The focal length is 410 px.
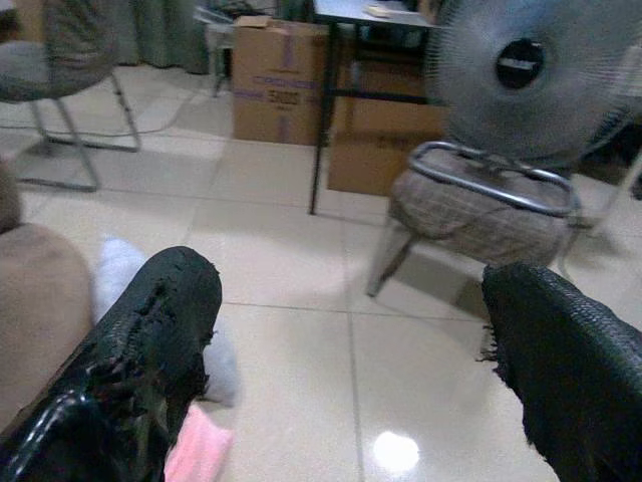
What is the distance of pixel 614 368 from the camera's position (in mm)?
62

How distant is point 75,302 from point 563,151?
1.07m

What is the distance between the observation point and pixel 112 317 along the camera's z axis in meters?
0.07

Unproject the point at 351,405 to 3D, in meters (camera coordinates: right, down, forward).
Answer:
(0.072, 0.396, 0.967)

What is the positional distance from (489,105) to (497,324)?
94.5 centimetres

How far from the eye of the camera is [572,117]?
883 mm

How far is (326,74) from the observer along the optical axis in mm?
1296

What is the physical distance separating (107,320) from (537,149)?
1.07m

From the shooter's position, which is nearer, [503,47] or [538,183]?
[503,47]

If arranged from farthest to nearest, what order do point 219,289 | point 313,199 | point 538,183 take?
point 313,199 → point 538,183 → point 219,289

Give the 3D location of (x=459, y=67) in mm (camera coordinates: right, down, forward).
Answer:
(320, -393, 936)

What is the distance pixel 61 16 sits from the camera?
1.25 metres

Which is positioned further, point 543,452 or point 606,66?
point 606,66

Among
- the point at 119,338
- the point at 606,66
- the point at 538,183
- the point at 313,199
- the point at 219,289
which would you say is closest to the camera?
the point at 119,338

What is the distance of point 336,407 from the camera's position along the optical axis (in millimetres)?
958

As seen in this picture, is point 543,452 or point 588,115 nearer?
point 543,452

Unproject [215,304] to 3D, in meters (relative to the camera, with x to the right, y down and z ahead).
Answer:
(-0.026, 0.016, 0.099)

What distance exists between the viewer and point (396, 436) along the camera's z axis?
0.92 m

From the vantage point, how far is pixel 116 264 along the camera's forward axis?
770mm

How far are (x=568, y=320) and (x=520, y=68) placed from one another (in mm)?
936

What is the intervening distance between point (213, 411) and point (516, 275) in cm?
95.4

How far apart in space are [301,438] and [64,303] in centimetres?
55.0

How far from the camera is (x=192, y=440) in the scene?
0.73m
